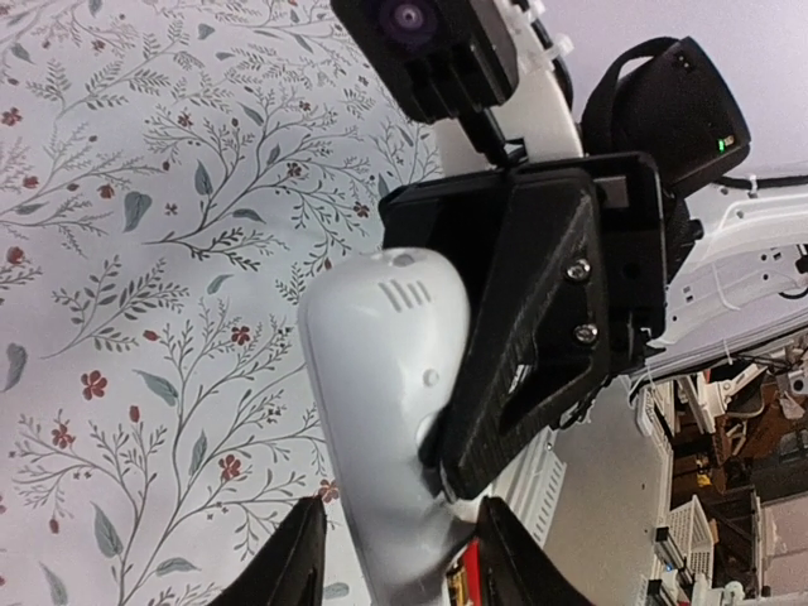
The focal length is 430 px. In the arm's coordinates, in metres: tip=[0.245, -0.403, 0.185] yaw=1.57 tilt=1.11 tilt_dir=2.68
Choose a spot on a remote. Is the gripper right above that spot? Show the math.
Remote: pixel (385, 417)
Spot straight below the gripper: (402, 519)
Gap right in the picture ≈ -0.023 m
Gap up in the picture ≈ 0.019 m
Picture right, in the arm's axes = (cos(yaw), sin(yaw)) = (cos(1.57), sin(1.57)) = (0.001, 1.000)
Picture up, in the arm's axes = (-sin(yaw), cos(yaw)) = (-1.000, 0.001)
Move = gap right × picture right + gap up × picture up = -0.023 × (0.001, 1.000) + 0.019 × (-1.000, 0.001) = (-0.019, -0.023) m
Goal = tip + move = (0.245, -0.403) + (-0.019, -0.023) = (0.226, -0.426) m
Length of the move = √((-0.019)² + (-0.023)²) = 0.030 m
Lined up (within 0.02 m)? 0.030 ≥ 0.02, so no
